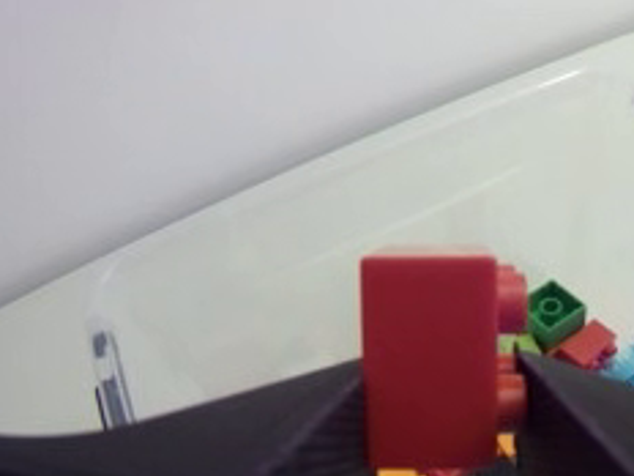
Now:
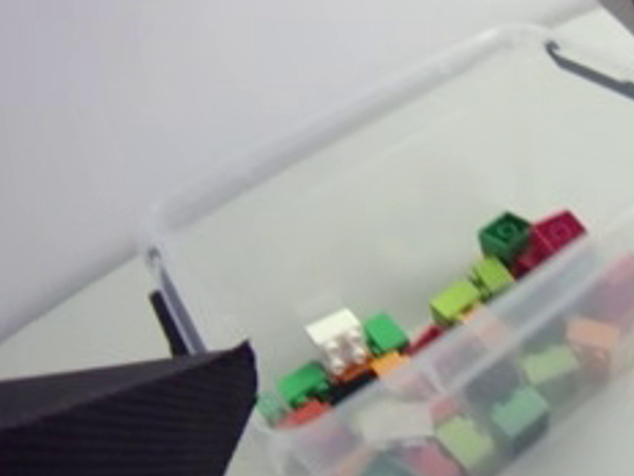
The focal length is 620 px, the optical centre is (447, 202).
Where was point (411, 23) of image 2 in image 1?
[458, 17]
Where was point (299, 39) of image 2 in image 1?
[326, 22]
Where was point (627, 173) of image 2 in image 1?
out of view
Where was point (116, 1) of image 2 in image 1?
out of view
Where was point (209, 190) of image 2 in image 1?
[183, 247]
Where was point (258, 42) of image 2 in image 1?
[278, 21]
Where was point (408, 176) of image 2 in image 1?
[441, 237]
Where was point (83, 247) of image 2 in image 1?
[54, 235]
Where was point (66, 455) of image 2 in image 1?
on the gripper
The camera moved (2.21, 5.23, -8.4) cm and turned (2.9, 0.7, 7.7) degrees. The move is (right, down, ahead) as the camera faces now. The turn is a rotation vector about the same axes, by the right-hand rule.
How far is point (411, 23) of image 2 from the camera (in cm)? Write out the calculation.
Same point in image 1: (458, 17)
Lens distortion: too large to triangulate
Estimated depth ≈ 67.7 cm
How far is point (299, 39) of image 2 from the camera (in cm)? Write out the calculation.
Same point in image 1: (326, 22)
Lens distortion: too large to triangulate
Estimated depth ≈ 59.8 cm
